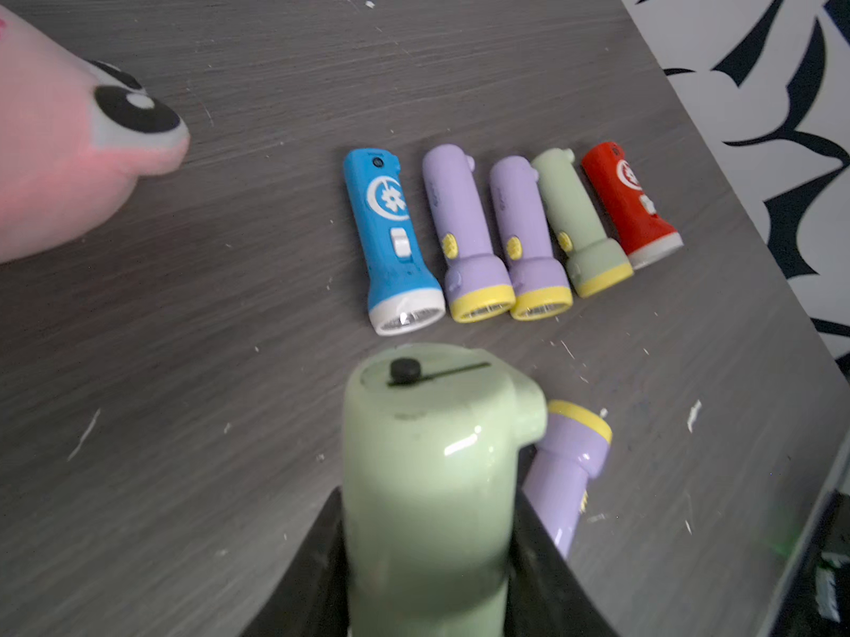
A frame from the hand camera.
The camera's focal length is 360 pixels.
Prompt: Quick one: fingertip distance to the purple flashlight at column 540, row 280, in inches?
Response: about 7 inches

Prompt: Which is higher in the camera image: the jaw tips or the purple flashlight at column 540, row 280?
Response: the purple flashlight at column 540, row 280

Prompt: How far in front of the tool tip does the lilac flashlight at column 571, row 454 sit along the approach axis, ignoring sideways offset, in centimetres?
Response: about 10 centimetres

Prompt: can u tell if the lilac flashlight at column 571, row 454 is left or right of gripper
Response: right

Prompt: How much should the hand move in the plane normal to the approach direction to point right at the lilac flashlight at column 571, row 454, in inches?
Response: right 4 inches, then down 4 inches

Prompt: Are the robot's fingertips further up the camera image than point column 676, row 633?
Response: yes

